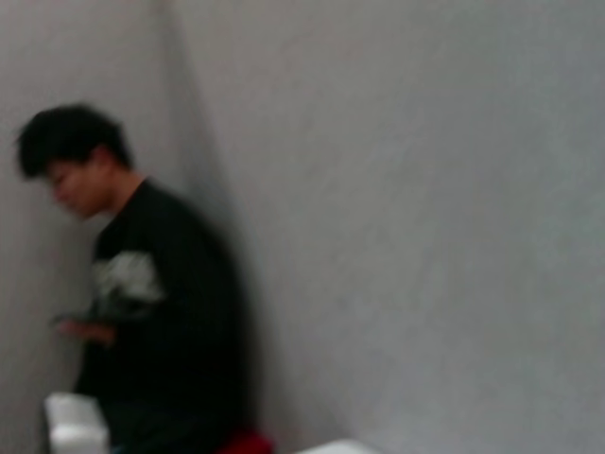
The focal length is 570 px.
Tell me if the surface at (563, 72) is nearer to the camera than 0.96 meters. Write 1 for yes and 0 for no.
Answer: 1
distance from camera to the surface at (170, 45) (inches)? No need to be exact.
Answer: about 58 inches
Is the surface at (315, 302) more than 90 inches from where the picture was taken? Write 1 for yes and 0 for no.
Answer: 0
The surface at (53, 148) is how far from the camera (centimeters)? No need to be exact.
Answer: about 119 centimeters
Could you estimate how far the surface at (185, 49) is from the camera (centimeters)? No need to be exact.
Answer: about 139 centimeters
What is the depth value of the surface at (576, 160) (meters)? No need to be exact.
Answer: about 0.57 meters
